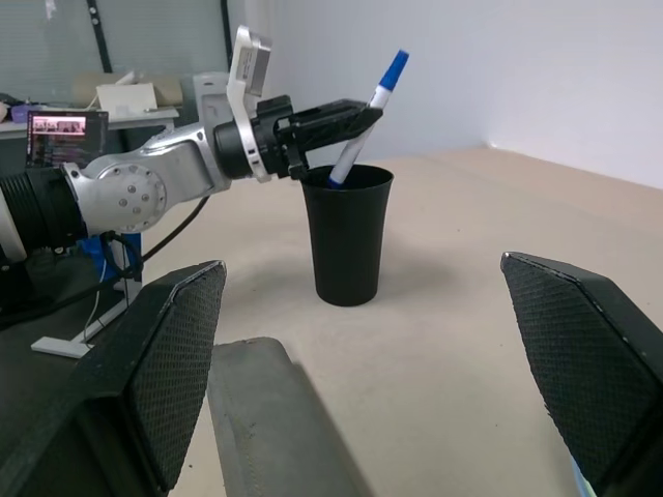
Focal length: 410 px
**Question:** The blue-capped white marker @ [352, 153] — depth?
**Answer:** ~35.2 cm

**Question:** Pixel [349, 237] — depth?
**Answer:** ~34.6 cm

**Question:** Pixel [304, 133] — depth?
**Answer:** ~32.4 cm

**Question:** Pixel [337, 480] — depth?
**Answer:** ~20.1 cm

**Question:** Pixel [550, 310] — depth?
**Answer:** ~8.1 cm

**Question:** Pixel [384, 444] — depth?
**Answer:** ~24.4 cm

